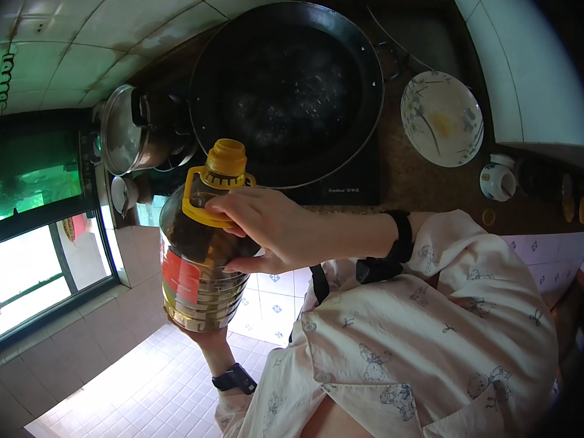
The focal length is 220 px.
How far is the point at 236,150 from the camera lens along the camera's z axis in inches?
9.73

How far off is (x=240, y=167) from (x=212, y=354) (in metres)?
0.366

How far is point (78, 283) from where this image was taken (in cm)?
122.2

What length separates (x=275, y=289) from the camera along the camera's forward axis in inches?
63.46

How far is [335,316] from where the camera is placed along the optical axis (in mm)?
278

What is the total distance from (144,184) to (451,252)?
946mm

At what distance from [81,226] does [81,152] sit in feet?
3.237

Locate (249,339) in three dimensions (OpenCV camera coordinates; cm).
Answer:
(-34.9, 107.0, 175.5)

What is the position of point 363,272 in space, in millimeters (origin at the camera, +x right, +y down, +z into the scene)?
(100, 74, 295)

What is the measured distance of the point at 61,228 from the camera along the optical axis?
3.576 feet

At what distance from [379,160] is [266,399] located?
49.0cm

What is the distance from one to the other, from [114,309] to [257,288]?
1084mm

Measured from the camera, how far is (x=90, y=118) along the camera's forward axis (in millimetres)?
588

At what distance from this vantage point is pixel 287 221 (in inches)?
8.50

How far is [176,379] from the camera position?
49.38 inches

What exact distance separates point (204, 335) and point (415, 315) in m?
0.371

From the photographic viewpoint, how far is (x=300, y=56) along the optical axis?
34.1cm

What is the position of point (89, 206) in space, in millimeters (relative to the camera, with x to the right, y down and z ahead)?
(-879, -54, 682)
